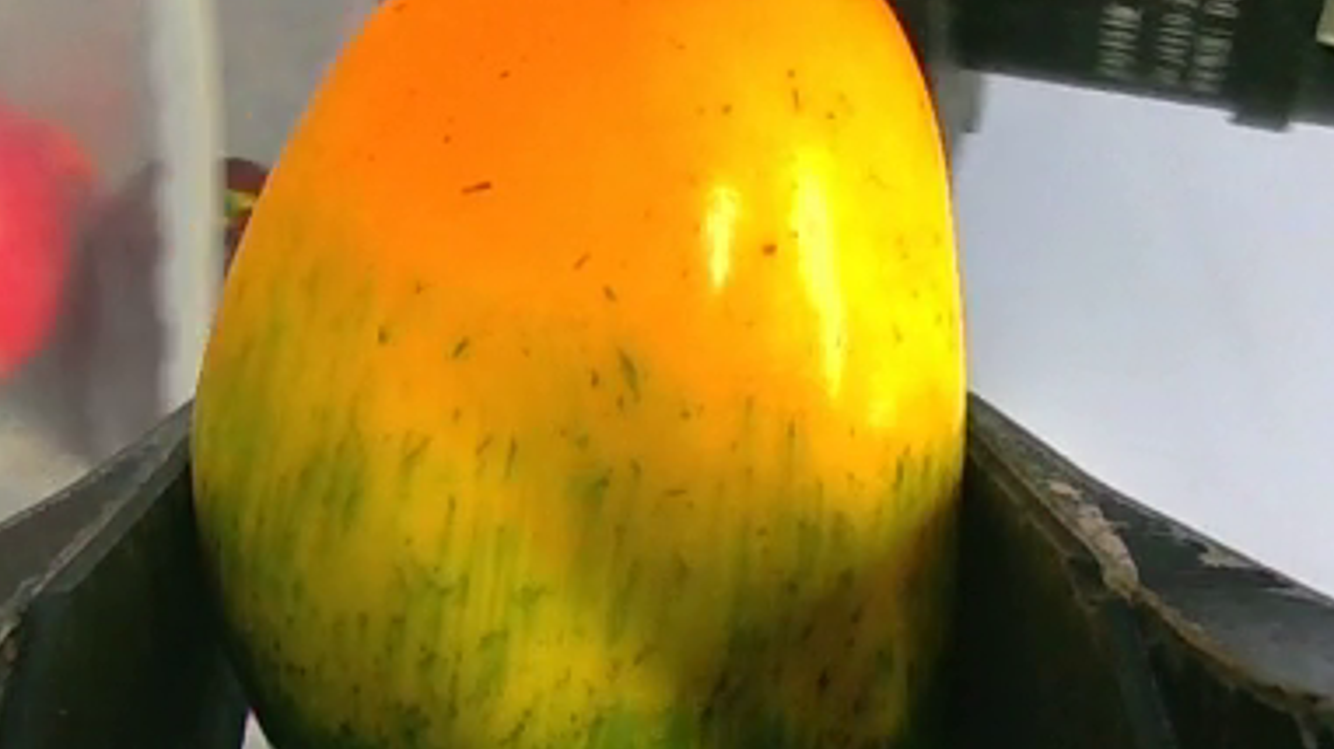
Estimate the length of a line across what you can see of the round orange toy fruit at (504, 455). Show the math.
Real size: about 6.0 cm
Edges: (194, 455), (961, 455)
Size in the image = 961 - 194 = 767 px
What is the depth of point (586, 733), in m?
0.094
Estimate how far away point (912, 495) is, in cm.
10.1
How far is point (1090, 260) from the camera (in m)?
0.726
